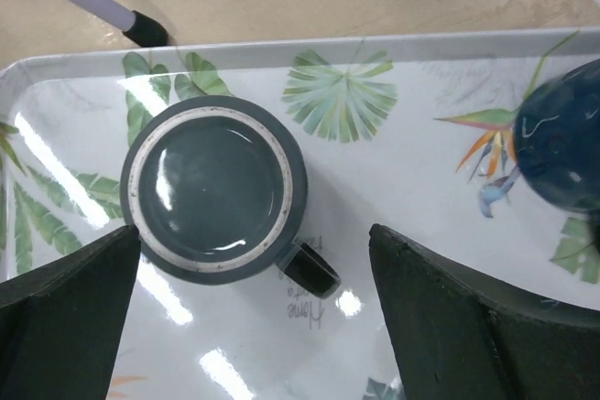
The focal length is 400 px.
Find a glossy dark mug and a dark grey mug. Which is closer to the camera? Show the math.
Glossy dark mug: pixel (576, 118), depth ~ 19.9 cm
Dark grey mug: pixel (215, 179), depth ~ 16.7 cm
Compare the depths: 16.7 < 19.9
Closer to the camera: dark grey mug
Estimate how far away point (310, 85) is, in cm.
25.6
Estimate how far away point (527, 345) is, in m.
0.06
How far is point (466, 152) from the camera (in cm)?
24.7
